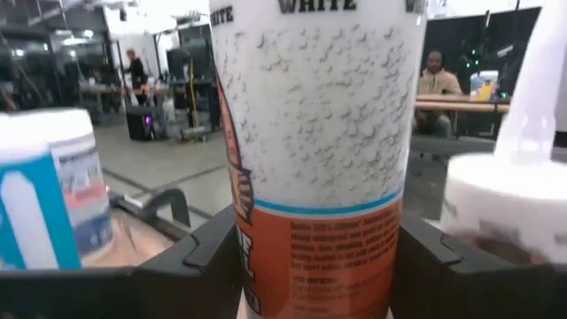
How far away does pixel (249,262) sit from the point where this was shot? 7.3 cm
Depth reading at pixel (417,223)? 8.1 cm
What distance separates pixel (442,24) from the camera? 379.2 cm
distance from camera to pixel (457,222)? 11.9 cm
